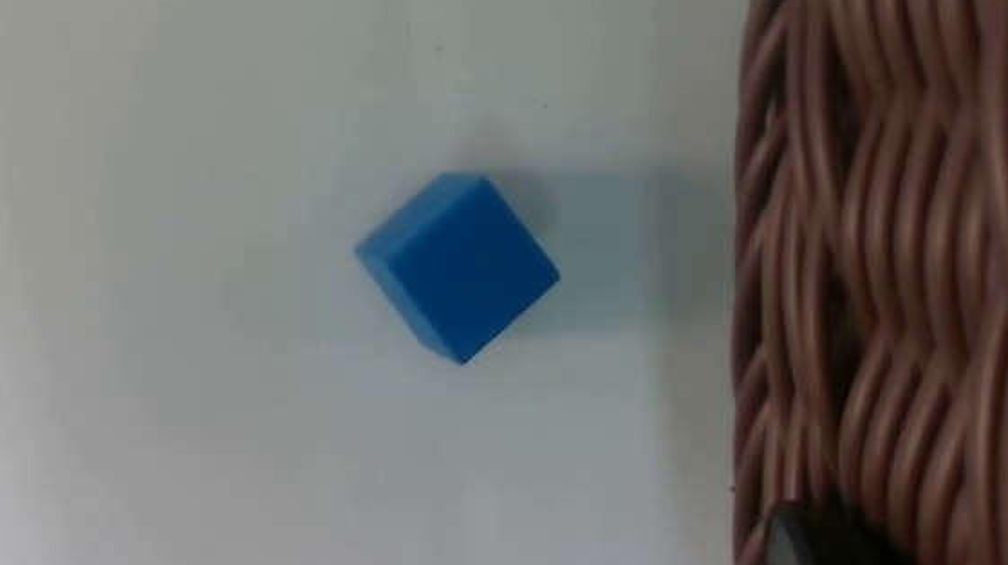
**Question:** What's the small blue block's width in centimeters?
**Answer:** Just about 3.5 cm.

